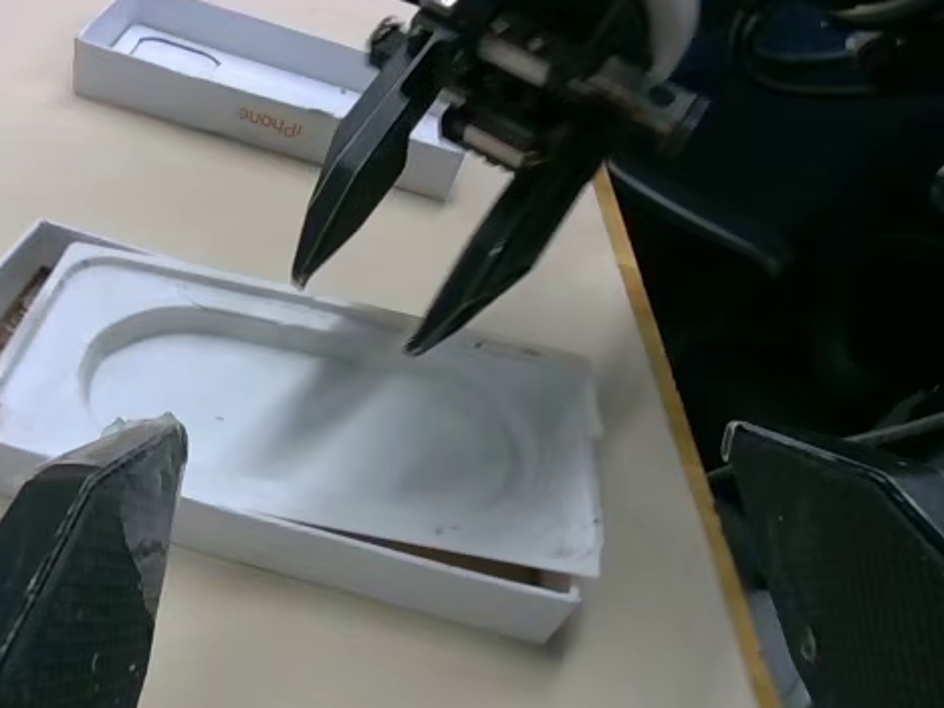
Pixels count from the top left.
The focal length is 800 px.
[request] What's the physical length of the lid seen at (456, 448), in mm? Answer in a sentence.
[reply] Lengthwise, the lid seen at (456, 448) comes in at around 165 millimeters.
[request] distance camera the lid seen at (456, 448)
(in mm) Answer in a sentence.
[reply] In camera coordinates, the lid seen at (456, 448) has a depth of 235 millimeters.
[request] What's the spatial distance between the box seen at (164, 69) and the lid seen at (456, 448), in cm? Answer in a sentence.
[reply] The actual distance between the box seen at (164, 69) and the lid seen at (456, 448) is close to 22.1 centimeters.
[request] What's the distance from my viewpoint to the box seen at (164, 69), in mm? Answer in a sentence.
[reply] Measured from the camera, the box seen at (164, 69) is 341 millimeters away.
